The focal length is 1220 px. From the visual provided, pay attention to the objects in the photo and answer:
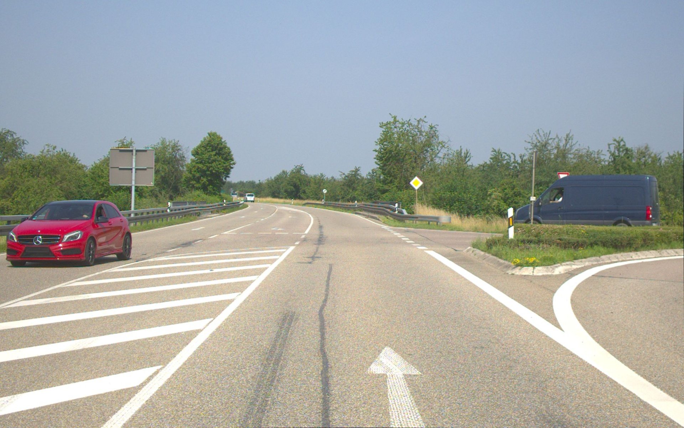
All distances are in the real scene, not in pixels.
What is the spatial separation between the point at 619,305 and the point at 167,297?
6834 mm

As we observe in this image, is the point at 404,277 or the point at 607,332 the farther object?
the point at 404,277

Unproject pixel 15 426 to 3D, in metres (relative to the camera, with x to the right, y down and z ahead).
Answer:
(-2.19, 1.45, 8.24)

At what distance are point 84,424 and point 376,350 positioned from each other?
4.59m

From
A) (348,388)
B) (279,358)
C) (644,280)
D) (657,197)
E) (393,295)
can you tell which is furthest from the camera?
(657,197)

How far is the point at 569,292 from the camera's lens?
20.5 meters

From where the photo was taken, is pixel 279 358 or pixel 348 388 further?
pixel 279 358

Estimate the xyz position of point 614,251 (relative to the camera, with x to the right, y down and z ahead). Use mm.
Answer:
(6310, 963, 28050)

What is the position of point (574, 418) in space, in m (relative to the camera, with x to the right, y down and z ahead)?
(1.67, 1.48, 8.71)

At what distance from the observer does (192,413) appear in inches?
345

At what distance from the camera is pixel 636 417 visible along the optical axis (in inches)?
349

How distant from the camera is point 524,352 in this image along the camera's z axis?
12.6m

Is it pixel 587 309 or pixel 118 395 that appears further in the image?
pixel 587 309

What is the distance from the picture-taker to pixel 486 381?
1058cm

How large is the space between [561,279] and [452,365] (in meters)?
12.2

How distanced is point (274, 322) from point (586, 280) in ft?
33.0

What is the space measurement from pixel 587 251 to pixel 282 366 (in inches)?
702

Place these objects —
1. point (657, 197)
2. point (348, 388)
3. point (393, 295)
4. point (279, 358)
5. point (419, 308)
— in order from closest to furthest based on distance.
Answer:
1. point (348, 388)
2. point (279, 358)
3. point (419, 308)
4. point (393, 295)
5. point (657, 197)

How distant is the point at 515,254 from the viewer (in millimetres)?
27478

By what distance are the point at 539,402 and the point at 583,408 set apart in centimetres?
35

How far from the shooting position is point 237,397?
31.0 feet

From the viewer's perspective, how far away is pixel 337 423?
852 centimetres

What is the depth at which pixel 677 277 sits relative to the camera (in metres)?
24.7
